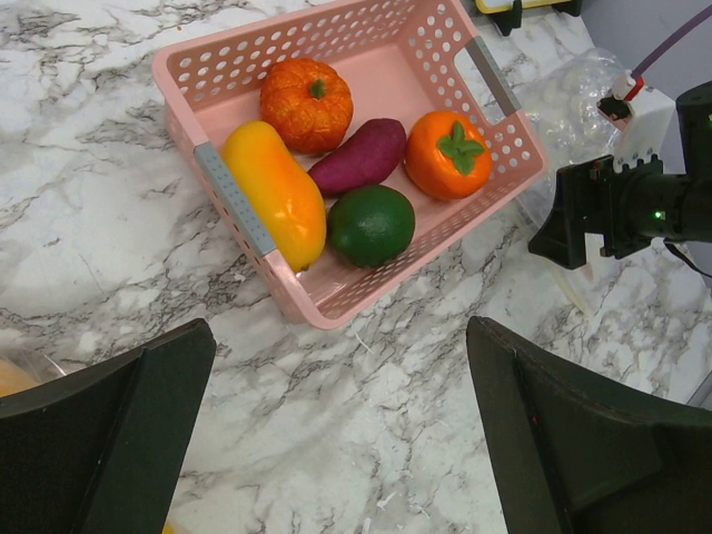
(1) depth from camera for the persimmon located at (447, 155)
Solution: From the viewpoint of this photo, the persimmon located at (447, 155) is 39.7 cm away.
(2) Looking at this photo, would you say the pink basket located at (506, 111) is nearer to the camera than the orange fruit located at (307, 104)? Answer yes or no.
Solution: No.
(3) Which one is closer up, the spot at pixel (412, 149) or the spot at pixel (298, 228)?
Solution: Comparing the spot at pixel (412, 149) and the spot at pixel (298, 228), the smaller distance from the camera belongs to the spot at pixel (298, 228).
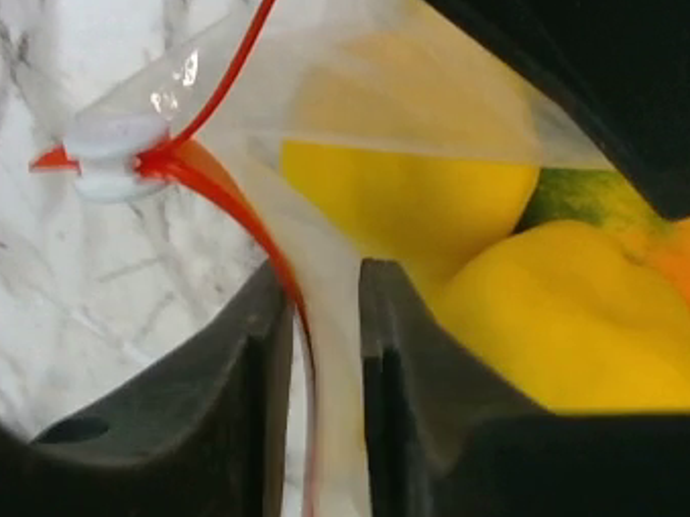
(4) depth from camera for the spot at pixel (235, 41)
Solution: From the viewpoint of this photo, the spot at pixel (235, 41) is 34.4 cm away.
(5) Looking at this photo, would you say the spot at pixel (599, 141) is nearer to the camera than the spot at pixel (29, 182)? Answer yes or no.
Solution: Yes.
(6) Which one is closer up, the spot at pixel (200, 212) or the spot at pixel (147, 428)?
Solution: Comparing the spot at pixel (200, 212) and the spot at pixel (147, 428), the smaller distance from the camera belongs to the spot at pixel (147, 428).
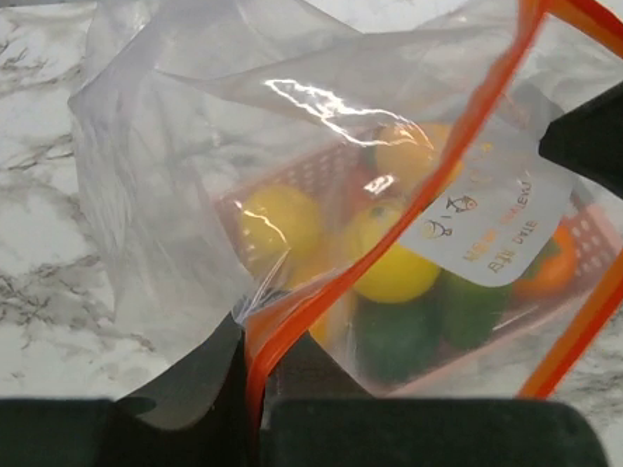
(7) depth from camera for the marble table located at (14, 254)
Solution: From the viewpoint of this photo, the marble table located at (14, 254) is 53.4 cm away.
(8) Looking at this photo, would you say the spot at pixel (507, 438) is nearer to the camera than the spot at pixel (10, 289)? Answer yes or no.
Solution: Yes.
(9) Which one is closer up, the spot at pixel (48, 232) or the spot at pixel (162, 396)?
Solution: Comparing the spot at pixel (48, 232) and the spot at pixel (162, 396), the smaller distance from the camera belongs to the spot at pixel (162, 396).
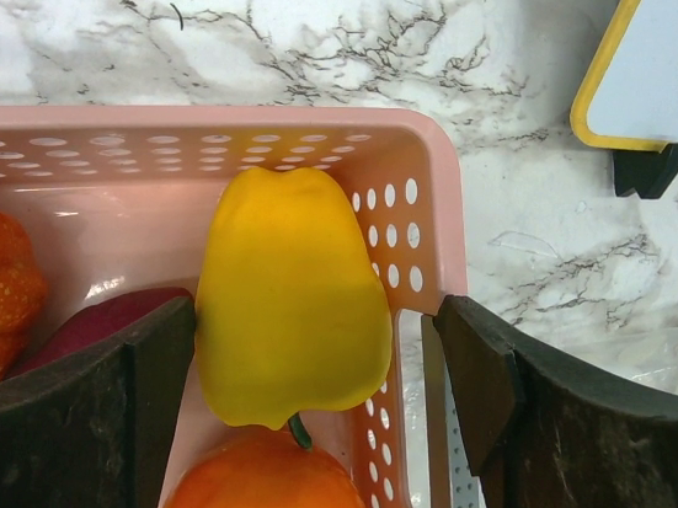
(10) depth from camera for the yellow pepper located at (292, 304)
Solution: From the viewpoint of this photo, the yellow pepper located at (292, 304) is 15.7 cm away.
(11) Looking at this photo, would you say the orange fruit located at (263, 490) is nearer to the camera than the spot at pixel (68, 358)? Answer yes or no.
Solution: No.
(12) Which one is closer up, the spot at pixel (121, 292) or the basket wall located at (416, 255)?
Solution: Comparing the spot at pixel (121, 292) and the basket wall located at (416, 255), the smaller distance from the camera belongs to the basket wall located at (416, 255).
